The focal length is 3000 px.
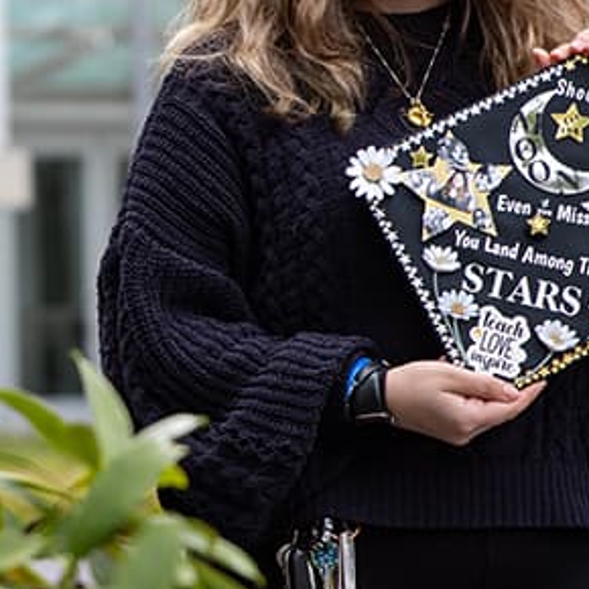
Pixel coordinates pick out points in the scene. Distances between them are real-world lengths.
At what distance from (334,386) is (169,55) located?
0.44 m

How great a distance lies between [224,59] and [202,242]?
0.21 meters

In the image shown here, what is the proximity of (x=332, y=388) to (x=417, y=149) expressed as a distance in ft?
0.90

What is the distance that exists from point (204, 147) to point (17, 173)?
1669 cm

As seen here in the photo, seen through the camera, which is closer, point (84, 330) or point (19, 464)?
point (19, 464)

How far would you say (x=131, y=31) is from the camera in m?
26.4

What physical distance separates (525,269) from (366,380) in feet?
0.72

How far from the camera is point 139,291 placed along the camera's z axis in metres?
3.06

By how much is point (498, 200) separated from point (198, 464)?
1.37 ft

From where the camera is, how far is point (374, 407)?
301cm

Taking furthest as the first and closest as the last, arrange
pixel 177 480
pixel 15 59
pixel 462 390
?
1. pixel 15 59
2. pixel 462 390
3. pixel 177 480

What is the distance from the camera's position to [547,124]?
3.14 m

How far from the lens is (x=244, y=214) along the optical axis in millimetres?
3116

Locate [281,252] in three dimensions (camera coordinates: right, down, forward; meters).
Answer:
(-0.01, -0.04, 3.11)

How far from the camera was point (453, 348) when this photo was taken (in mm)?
3032

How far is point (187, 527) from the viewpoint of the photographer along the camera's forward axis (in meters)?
2.01

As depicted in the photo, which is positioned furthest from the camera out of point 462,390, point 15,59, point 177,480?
point 15,59

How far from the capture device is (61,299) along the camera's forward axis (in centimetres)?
2797

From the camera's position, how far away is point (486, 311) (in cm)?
305

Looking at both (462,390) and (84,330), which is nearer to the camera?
(462,390)

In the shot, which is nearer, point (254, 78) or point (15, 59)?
point (254, 78)

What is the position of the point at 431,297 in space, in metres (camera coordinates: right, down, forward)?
(0.14, 0.00, 3.06)

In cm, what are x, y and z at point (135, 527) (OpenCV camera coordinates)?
(-11, 16, 203)
